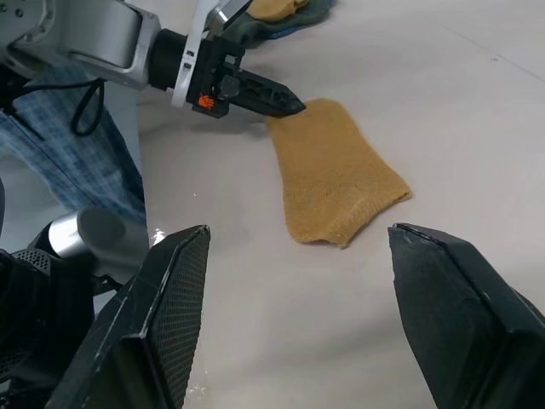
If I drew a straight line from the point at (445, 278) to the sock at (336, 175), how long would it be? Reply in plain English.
The straight-line distance between the point at (445, 278) and the sock at (336, 175) is 183 mm.

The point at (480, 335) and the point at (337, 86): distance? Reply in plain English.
The distance separating the point at (480, 335) and the point at (337, 86) is roughly 312 mm.

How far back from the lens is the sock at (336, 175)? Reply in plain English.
From where the picture was taken, the sock at (336, 175) is about 247 mm away.

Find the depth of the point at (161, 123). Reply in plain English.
The point at (161, 123) has a depth from the camera of 334 mm.

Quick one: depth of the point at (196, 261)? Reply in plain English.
The point at (196, 261) appears at a camera distance of 87 mm.

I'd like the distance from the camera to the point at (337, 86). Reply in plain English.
The distance from the camera to the point at (337, 86) is 336 mm.

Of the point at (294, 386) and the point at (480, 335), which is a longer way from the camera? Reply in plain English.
Of the pair the point at (294, 386) and the point at (480, 335), the one farther out is the point at (294, 386).

